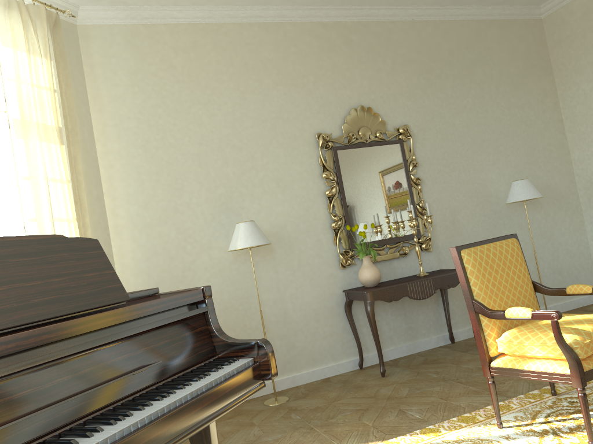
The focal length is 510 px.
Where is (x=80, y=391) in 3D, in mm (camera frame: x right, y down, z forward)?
(-634, 500, 1510)

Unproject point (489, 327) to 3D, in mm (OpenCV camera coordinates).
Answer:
(1131, 619, 3008)

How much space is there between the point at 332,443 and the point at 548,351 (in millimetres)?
1417

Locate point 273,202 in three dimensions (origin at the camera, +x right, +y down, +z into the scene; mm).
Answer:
(-217, -184, 4871)

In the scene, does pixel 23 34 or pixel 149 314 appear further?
pixel 23 34

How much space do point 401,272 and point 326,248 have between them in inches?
33.8

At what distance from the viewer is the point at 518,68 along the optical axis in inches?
239

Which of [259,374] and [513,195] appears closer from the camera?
[259,374]

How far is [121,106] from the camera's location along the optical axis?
14.8ft

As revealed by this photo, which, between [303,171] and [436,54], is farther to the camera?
[436,54]

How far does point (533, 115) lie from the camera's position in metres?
6.07

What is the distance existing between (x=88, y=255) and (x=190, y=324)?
1.58 feet

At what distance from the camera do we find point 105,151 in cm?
441

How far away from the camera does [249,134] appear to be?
4.87m

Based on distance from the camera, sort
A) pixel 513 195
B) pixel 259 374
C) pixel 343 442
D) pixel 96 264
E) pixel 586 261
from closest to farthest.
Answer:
pixel 96 264, pixel 259 374, pixel 343 442, pixel 513 195, pixel 586 261

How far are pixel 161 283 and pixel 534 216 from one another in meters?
4.21

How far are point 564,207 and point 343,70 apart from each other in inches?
123

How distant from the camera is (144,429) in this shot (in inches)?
56.3

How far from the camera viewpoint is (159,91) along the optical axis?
15.2 feet

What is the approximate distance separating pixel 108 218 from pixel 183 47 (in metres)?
1.72

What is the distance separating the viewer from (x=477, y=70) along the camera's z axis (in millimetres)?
5862

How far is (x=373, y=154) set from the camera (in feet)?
17.2

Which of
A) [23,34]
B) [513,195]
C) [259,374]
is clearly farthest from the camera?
[513,195]
